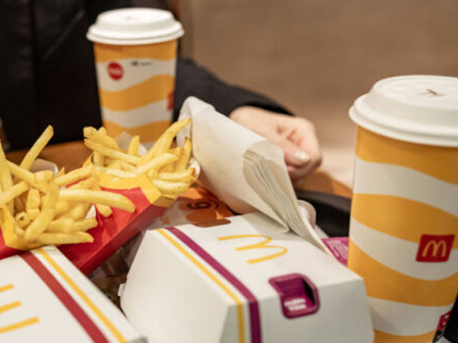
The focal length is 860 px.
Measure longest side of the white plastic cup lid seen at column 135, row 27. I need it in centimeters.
9 cm.
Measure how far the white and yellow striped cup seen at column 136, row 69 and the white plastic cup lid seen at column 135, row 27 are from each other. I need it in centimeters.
4 cm.
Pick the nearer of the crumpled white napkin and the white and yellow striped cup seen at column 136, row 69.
The crumpled white napkin.
